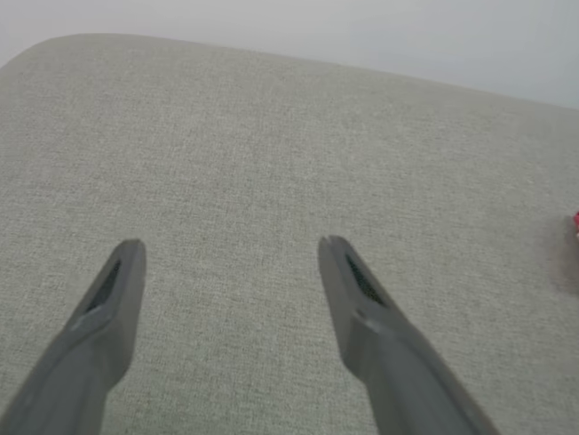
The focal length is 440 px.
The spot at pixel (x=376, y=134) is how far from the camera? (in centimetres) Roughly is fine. 35 centimetres.
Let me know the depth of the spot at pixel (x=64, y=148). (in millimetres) 288 millimetres.
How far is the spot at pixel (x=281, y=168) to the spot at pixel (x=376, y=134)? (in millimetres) 93 millimetres.
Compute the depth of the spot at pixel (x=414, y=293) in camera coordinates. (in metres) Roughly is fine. 0.25 metres.
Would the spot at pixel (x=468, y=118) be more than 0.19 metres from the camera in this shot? Yes.
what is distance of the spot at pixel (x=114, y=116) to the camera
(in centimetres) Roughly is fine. 32 centimetres.
